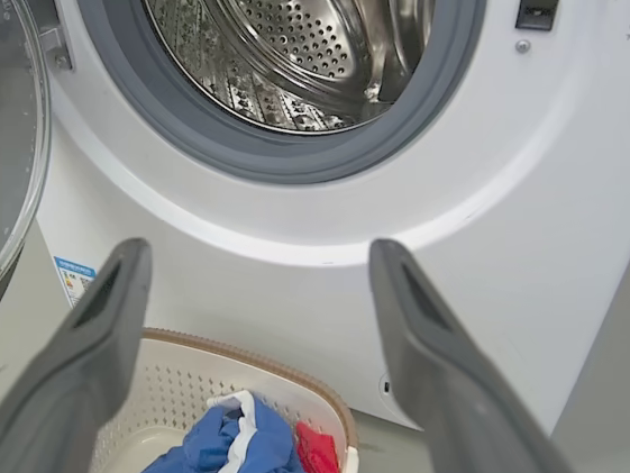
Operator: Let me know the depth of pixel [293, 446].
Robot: The camera sees pixel [293, 446] at a depth of 0.531 meters.
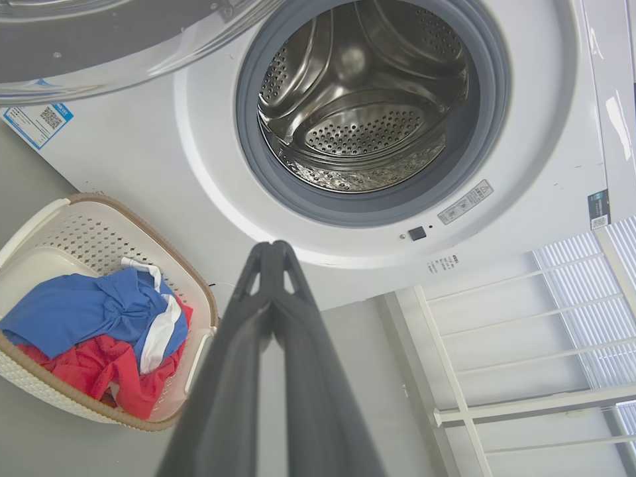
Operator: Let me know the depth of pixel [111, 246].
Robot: The camera sees pixel [111, 246] at a depth of 0.485 meters.
